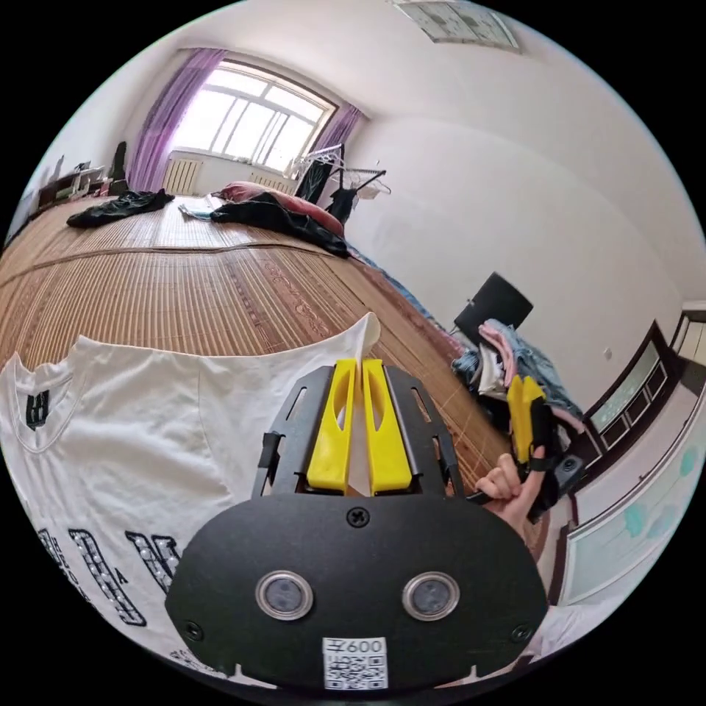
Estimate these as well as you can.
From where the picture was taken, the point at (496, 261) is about 269 centimetres away.
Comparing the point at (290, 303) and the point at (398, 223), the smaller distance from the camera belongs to the point at (290, 303).
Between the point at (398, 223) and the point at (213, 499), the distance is 450 centimetres.
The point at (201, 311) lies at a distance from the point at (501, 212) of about 419 centimetres.
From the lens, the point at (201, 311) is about 47 centimetres away.
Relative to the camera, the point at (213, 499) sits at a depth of 23 centimetres.
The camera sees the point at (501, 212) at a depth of 241 centimetres.
